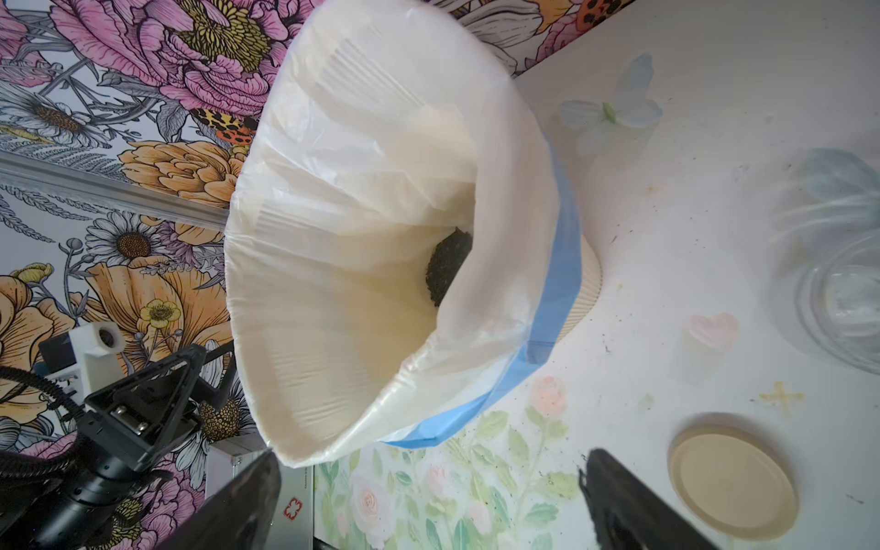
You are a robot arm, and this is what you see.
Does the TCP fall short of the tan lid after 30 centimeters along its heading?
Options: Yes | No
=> No
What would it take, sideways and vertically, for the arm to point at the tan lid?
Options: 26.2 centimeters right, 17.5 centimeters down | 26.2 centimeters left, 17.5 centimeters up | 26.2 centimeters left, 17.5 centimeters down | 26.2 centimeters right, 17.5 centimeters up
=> 26.2 centimeters right, 17.5 centimeters down
